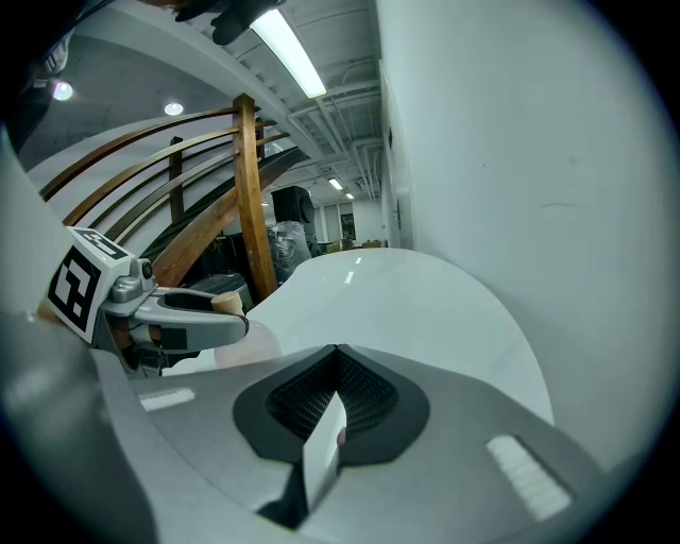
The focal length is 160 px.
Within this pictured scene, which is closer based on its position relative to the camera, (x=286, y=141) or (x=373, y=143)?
(x=373, y=143)

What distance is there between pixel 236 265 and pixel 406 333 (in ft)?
5.843

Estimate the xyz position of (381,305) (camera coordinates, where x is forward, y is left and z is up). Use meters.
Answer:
(0.298, -0.085, -0.070)

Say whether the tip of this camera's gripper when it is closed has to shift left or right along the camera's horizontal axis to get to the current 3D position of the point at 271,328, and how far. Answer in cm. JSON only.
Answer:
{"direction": "left", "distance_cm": 11.2}

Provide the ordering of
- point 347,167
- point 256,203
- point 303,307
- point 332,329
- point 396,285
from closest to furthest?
point 332,329 < point 303,307 < point 396,285 < point 256,203 < point 347,167

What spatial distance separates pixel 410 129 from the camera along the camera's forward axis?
2.035 ft

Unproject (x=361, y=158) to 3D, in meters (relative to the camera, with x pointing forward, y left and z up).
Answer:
(2.620, -0.450, 2.037)

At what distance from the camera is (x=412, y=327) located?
0.217 m

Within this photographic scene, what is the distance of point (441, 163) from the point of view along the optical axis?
414 millimetres

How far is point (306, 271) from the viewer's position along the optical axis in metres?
0.630

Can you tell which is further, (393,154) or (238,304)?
(393,154)

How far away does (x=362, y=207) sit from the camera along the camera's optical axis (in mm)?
3945

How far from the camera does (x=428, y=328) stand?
0.672 ft

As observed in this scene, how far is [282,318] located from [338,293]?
142mm

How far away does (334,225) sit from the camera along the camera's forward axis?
13.722ft

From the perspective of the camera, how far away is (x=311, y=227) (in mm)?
2709

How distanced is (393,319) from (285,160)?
229.8 centimetres

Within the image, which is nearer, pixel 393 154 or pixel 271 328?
pixel 271 328

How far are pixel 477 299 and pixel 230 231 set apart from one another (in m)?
2.565

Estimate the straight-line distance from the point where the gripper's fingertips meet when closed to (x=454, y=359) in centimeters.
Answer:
15.1

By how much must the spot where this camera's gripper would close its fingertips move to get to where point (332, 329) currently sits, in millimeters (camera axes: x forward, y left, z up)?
(143, 2, -45)

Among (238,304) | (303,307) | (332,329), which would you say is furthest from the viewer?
(303,307)

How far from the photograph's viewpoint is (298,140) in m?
1.930

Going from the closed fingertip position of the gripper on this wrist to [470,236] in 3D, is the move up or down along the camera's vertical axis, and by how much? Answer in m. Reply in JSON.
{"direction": "up", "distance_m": 0.134}

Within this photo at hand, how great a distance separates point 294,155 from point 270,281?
1925mm

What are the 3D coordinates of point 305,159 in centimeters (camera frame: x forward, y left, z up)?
(261.2, 58.8, 201.4)

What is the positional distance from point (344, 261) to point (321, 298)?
34.9 centimetres
